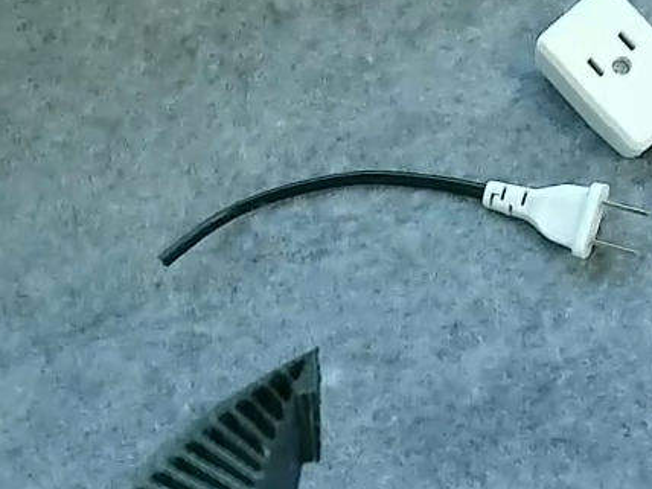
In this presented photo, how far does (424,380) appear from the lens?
0.228 m

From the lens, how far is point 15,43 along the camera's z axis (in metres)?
0.317

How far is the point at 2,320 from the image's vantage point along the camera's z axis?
0.923 ft

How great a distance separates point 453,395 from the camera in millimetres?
224

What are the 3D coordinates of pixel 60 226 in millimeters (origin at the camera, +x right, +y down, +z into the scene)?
(-108, -7, 285)

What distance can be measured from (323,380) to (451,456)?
50 mm

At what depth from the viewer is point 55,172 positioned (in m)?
0.293

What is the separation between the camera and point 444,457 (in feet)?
0.722

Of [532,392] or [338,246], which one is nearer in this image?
[532,392]

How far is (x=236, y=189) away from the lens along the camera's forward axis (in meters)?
0.266

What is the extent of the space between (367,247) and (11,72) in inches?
7.25

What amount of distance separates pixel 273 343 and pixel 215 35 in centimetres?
13.0

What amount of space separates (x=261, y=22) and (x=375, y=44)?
50mm

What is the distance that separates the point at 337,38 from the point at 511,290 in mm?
119

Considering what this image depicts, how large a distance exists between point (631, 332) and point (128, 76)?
0.219 m

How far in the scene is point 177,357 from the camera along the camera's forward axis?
0.256 metres

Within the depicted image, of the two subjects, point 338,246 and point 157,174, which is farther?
point 157,174

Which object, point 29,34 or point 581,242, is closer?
point 581,242

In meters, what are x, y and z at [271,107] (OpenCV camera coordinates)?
(-0.021, -0.053, 0.271)

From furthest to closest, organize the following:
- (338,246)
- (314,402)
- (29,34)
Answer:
(29,34) > (338,246) > (314,402)

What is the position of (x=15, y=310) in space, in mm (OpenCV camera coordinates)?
(-124, 26, 281)

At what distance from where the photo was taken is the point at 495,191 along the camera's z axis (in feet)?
0.759

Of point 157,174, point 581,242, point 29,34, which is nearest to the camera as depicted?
point 581,242
